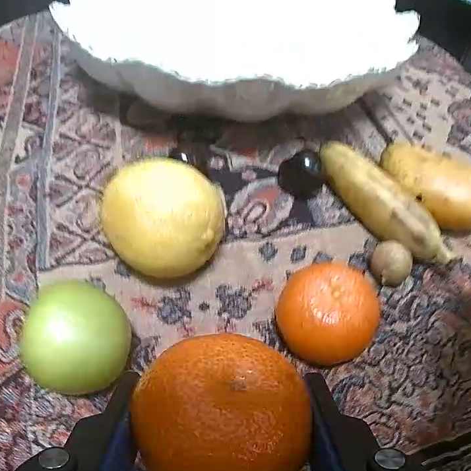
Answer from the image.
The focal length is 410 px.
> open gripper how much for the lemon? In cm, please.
6.1 cm.
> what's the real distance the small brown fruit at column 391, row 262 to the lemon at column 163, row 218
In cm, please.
11.7 cm.
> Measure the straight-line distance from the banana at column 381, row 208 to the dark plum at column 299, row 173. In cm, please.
5.1 cm.
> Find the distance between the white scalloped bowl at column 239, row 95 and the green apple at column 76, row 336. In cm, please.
15.0 cm.
